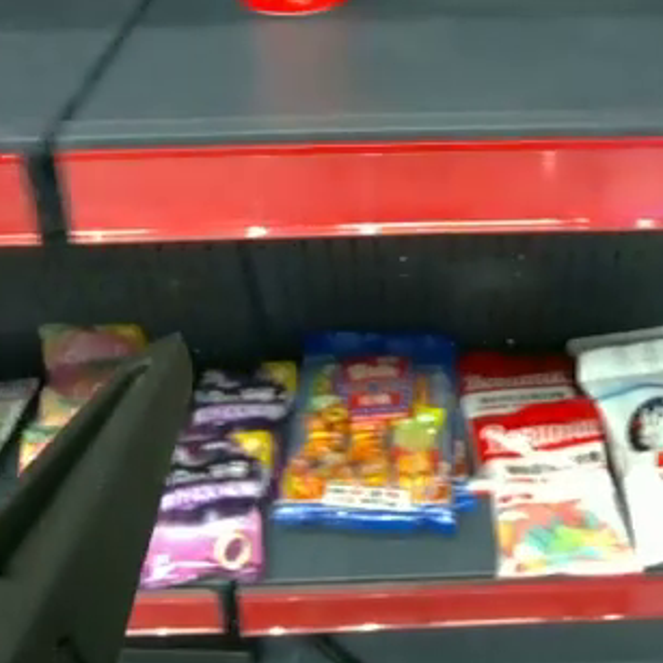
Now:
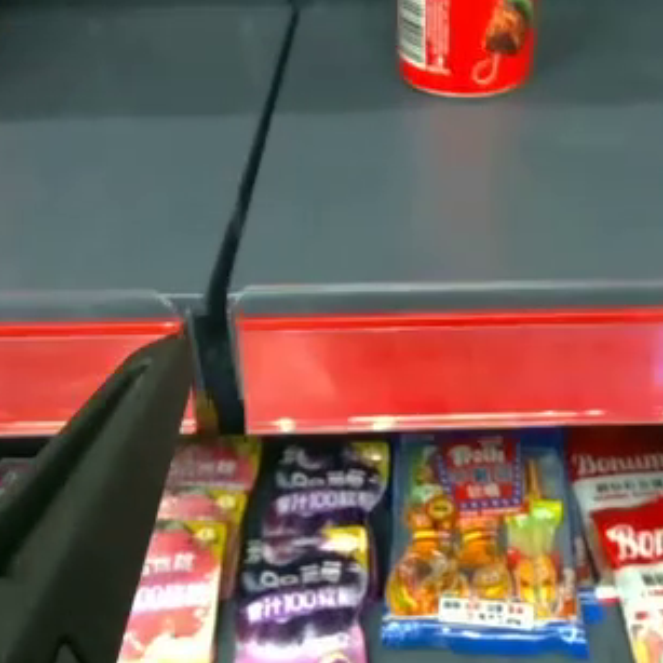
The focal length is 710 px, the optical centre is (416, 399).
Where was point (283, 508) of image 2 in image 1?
[199, 419]
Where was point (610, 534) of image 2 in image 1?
[482, 433]
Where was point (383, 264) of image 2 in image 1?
[176, 114]
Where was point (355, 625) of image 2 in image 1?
[254, 511]
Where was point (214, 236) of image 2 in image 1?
[57, 102]
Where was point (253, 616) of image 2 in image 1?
[165, 505]
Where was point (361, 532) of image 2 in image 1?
[266, 436]
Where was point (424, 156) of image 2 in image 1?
[239, 53]
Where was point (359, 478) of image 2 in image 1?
[269, 394]
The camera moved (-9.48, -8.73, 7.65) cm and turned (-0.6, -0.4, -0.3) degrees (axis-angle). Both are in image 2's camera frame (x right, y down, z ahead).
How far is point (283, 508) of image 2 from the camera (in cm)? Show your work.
In image 1: (199, 419)
Lens distortion: small
Without the rotation = (199, 419) rotated by (0.6, 0.4, 0.3) degrees = (204, 410)
Parallax in y = 410 - 508 = -98 px
Pixels from centre = 410 - 399 = 11 px
Depth = (focal length * move down - pixels from centre * move ahead) / parallax = (710 * (-8.73) - 11 * 7.65) / (-98) = (-6198.3 - 84.15) / (-98) = -6282.45 / (-98) = 64.1 cm
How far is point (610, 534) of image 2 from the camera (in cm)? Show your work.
In image 1: (482, 433)
Lens distortion: small
Without the rotation = (482, 433) rotated by (0.6, 0.4, 0.3) degrees = (487, 426)
Parallax in x = 487 - 610 = -123 px
Pixels from centre = 487 - 416 = 71 px
Depth = (focal length * move right - pixels from centre * move ahead) / parallax = (710 * (-9.48) - 71 * 7.65) / (-123) = (-6730.8 - 543.15) / (-123) = -7273.95 / (-123) = 59.1 cm
